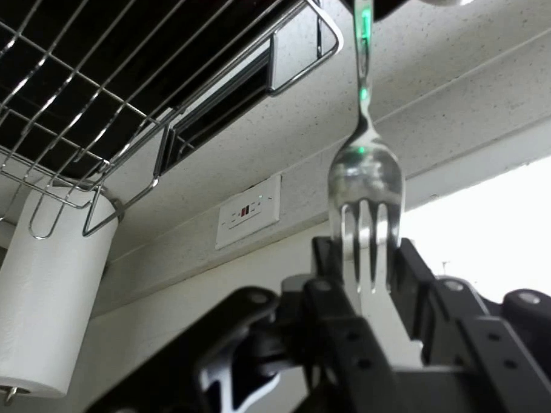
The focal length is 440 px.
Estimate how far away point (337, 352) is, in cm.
9.1
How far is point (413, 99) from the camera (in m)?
0.52
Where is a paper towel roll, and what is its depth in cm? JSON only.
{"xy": [37, 295], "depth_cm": 57.4}
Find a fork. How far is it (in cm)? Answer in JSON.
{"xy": [364, 171], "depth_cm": 15.2}
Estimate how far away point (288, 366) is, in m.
0.12
